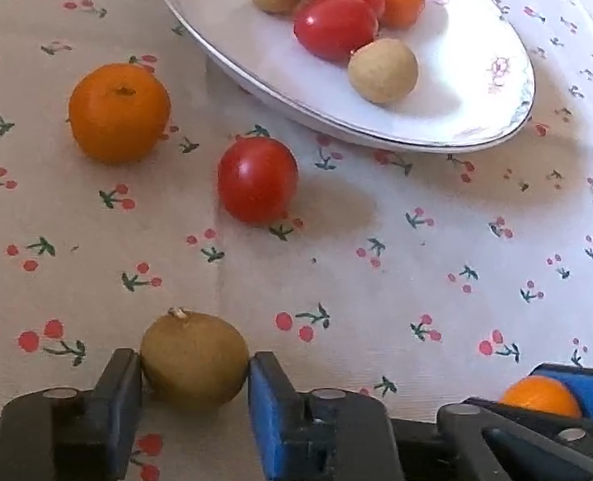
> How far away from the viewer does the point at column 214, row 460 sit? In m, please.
0.166 meters.
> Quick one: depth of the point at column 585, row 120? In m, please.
0.337 meters.
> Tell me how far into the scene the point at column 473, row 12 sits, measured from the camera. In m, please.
0.306 meters.
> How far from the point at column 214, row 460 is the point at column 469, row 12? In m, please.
0.260 meters.
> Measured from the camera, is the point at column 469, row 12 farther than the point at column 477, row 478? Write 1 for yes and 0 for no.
1
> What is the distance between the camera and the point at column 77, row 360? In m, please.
0.166 meters.
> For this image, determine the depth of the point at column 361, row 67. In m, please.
0.247 meters.
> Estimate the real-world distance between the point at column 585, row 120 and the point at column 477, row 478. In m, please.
0.316 meters.
